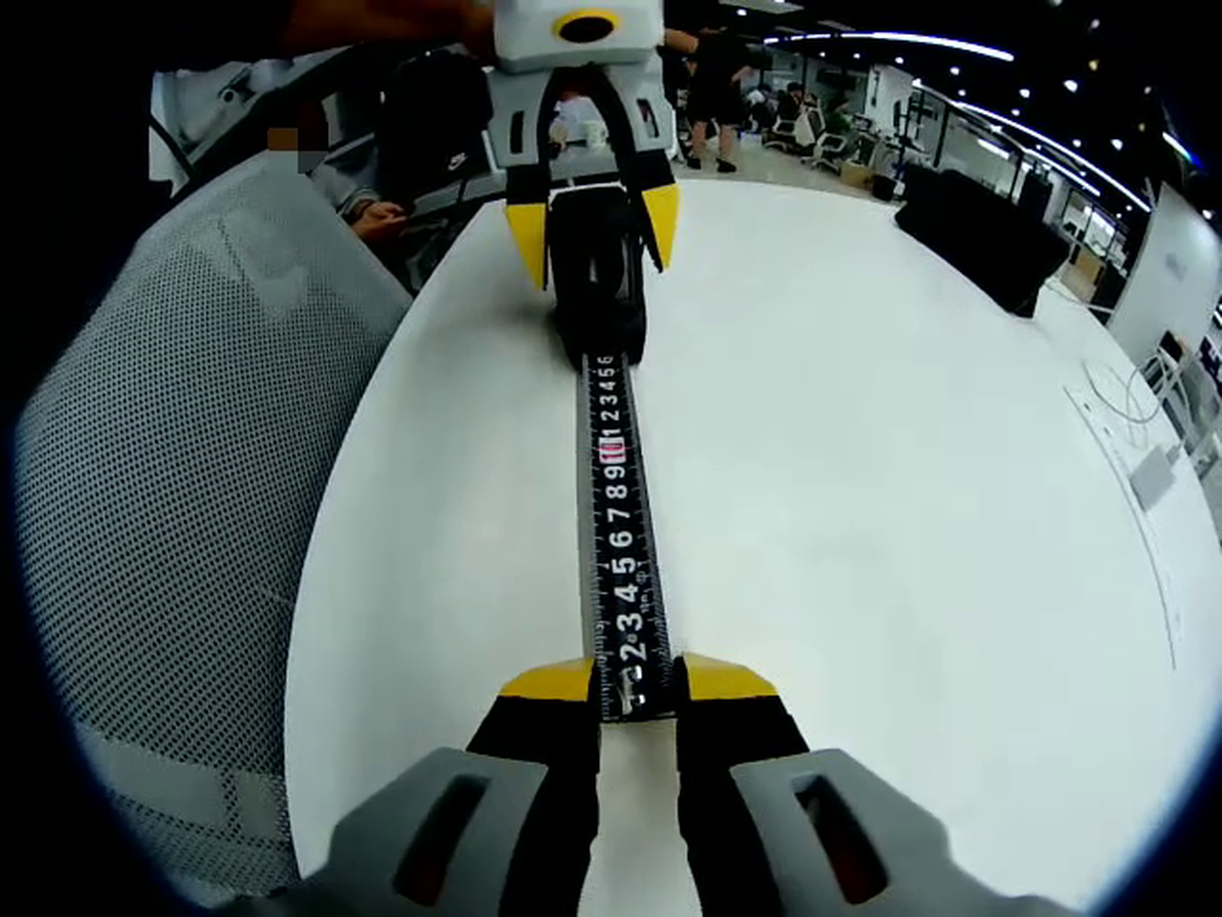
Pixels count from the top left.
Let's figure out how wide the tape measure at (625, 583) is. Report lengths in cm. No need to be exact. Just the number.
2
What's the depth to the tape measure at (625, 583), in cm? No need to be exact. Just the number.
13
